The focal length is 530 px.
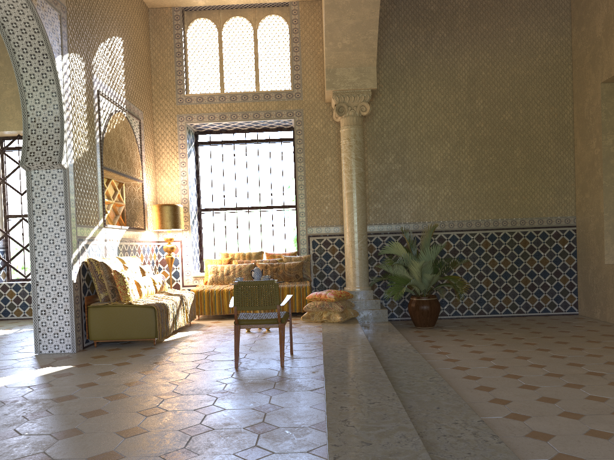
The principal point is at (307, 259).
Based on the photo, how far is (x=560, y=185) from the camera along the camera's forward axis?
1364cm

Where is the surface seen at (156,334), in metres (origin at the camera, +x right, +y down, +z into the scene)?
(-2.65, 1.32, 9.32)

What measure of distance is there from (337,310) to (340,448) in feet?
23.2

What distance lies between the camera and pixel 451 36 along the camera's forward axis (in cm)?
1360

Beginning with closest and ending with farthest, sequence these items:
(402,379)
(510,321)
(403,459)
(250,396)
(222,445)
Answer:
(403,459)
(222,445)
(250,396)
(402,379)
(510,321)

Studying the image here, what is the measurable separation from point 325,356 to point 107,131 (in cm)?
653

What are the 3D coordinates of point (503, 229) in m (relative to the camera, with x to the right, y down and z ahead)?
(5.08, -0.77, 13.70)

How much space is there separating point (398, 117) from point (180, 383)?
962 centimetres

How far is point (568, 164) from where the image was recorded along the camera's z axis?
13628mm

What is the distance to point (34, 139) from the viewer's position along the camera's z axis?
882 cm

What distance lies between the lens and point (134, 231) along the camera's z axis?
1210cm

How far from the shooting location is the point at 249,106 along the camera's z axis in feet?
45.2

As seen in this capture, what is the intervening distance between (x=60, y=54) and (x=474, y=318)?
10963 millimetres

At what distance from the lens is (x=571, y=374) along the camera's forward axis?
7.83m

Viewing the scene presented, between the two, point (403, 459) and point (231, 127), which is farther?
point (231, 127)

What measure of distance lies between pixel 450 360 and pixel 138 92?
942 centimetres

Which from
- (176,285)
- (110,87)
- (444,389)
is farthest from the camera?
(176,285)

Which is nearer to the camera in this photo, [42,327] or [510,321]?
[42,327]

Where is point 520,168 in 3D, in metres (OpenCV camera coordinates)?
(5.50, -2.36, 13.65)

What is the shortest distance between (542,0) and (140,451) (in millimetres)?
14349

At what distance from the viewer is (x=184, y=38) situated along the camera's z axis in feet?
45.7

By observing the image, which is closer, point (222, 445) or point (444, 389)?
point (222, 445)

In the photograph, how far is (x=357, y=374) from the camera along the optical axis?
22.2 feet
